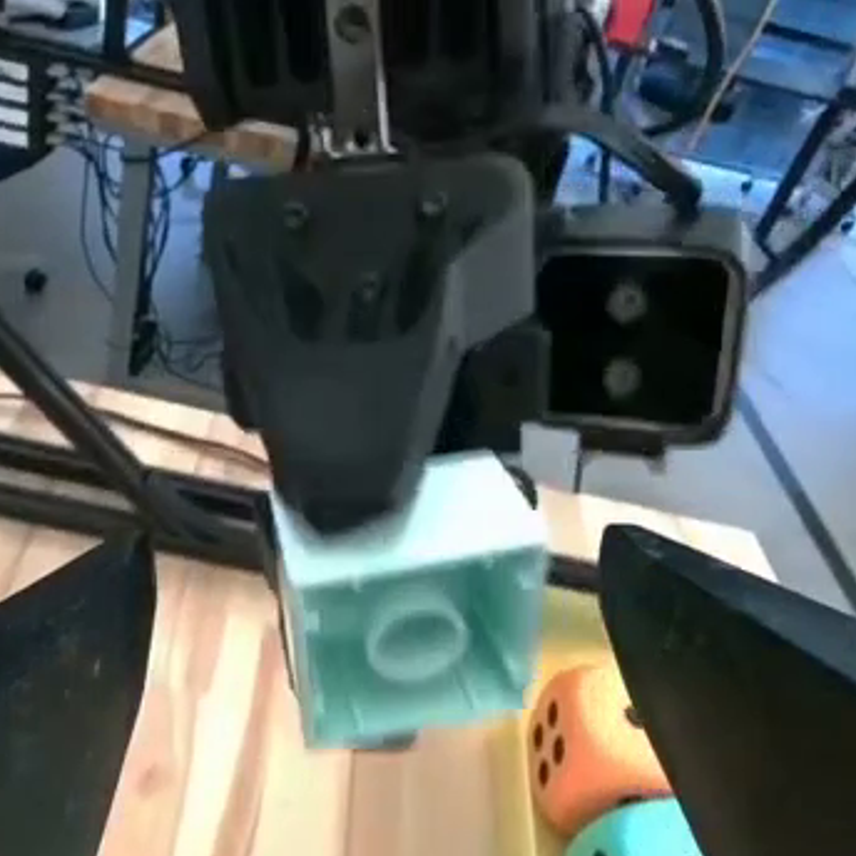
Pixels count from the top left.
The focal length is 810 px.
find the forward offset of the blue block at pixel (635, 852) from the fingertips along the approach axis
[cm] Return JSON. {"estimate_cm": 22.0}
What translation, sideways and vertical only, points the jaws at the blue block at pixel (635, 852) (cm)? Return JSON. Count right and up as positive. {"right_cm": 15.4, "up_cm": -29.4}
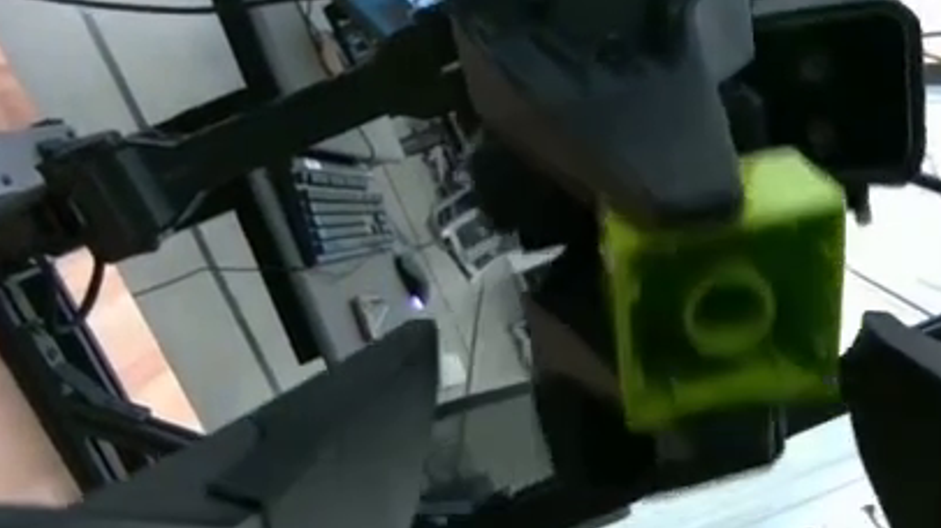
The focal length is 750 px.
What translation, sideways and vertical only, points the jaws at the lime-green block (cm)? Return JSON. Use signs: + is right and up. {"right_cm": 0.9, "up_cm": 1.3}
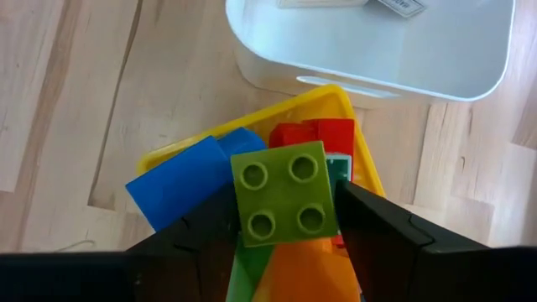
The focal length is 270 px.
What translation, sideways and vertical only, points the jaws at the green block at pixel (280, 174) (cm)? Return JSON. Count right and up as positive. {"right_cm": -0.6, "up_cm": 1.7}
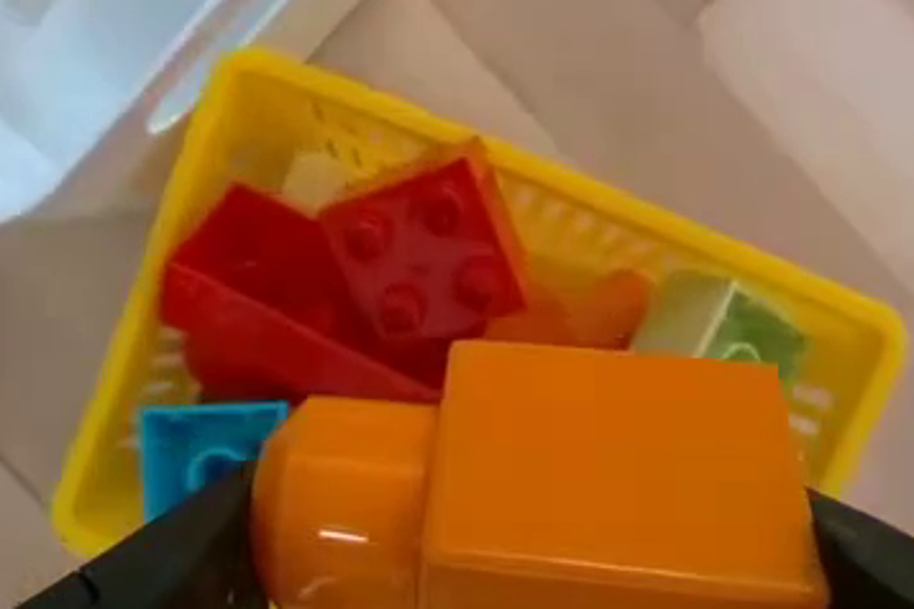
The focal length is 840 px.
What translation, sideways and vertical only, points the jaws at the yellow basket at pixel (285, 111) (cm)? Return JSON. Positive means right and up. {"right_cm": -4.0, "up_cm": 4.4}
